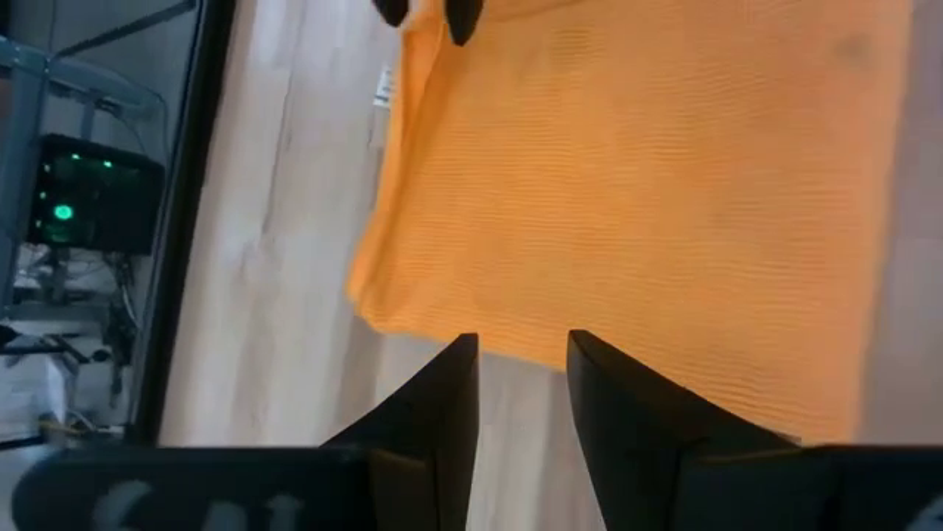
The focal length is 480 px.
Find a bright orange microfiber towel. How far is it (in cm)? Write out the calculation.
Location: (640, 149)
Edge pixels: (388, 153), (882, 223)
Apparent size = sqrt((882 - 388)^2 + (223 - 153)^2) = 499 px
True size ≈ 19.2 cm
Distance = focal length * true size / apparent size = 480 * 19.2 / 499 = 18.5 cm
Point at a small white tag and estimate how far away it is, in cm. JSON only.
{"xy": [385, 87], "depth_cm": 25.9}
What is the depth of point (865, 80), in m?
0.136
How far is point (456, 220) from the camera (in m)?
0.216
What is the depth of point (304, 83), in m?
0.304
